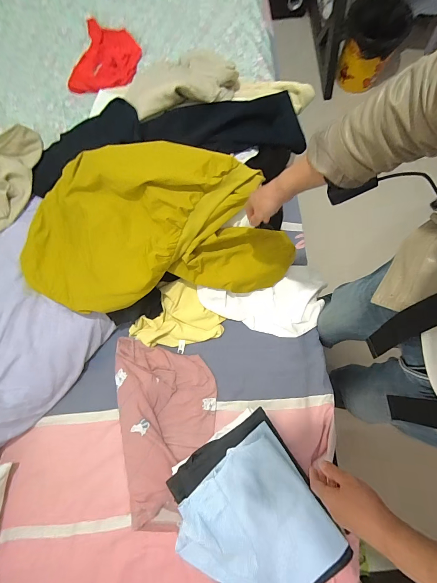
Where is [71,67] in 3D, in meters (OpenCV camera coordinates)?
(-0.475, -0.724, 0.943)

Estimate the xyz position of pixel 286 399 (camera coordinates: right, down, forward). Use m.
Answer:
(0.172, 0.273, 0.736)

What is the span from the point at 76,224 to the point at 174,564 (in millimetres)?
814

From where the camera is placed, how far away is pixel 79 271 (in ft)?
2.24

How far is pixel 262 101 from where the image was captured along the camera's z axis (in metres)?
0.74

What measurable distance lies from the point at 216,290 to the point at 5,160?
64.7 centimetres

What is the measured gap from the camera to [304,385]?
2.445ft

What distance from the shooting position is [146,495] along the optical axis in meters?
0.67

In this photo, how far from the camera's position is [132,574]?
0.66 metres

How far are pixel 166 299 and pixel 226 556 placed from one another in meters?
0.55

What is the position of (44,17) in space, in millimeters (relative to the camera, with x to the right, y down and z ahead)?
(-561, -883, 939)

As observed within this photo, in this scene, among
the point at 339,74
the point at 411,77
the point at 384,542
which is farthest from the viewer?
the point at 339,74

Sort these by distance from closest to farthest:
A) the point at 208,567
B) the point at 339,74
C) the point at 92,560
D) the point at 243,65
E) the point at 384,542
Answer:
the point at 384,542 → the point at 208,567 → the point at 92,560 → the point at 243,65 → the point at 339,74

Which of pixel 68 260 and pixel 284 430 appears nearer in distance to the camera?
pixel 68 260

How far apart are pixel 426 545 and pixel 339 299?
1.387 feet

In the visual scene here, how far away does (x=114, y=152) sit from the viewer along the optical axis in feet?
1.99

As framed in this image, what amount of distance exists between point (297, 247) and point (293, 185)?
0.42m

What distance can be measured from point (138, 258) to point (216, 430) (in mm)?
452

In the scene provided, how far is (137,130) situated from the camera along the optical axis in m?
0.64

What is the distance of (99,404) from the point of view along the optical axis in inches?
29.76

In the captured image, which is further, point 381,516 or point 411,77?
point 381,516

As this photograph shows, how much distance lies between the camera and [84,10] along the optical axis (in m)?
0.94

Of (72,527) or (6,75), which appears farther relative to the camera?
(6,75)
